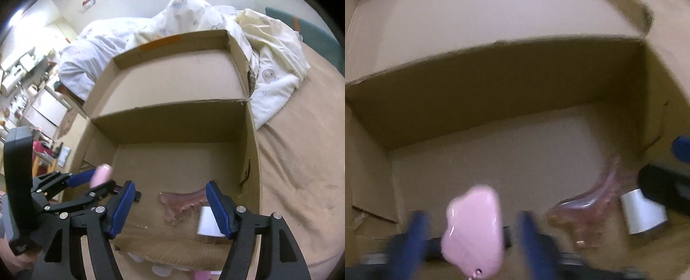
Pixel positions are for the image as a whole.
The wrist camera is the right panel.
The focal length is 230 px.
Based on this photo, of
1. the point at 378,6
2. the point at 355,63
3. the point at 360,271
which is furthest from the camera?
the point at 378,6

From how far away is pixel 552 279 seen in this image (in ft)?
0.221

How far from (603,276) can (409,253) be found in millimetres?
77

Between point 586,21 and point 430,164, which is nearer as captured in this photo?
point 586,21

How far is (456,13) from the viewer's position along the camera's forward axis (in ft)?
0.527

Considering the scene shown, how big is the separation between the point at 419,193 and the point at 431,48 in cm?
13.1

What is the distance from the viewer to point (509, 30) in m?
0.155

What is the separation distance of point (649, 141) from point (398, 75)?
0.248m

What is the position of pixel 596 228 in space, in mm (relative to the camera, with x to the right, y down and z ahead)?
(79, 82, 194)

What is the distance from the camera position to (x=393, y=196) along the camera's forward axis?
0.608 feet

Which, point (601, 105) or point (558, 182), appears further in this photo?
point (601, 105)

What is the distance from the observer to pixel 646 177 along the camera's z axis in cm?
10.0

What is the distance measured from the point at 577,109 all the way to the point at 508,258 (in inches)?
6.95

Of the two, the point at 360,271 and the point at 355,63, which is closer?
the point at 360,271

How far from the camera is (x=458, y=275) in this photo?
0.165 metres

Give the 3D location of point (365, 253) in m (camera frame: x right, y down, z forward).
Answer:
(-0.093, 0.072, 0.104)

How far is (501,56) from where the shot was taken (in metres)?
0.156

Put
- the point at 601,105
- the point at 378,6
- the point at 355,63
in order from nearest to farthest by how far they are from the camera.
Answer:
1. the point at 355,63
2. the point at 378,6
3. the point at 601,105

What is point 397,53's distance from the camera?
0.135 meters

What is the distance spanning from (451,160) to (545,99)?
11.3cm

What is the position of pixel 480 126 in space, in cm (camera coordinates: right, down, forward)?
(-3.8, -1.4, 23.0)

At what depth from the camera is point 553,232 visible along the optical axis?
0.632 feet

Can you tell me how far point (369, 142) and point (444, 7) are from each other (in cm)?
13.5
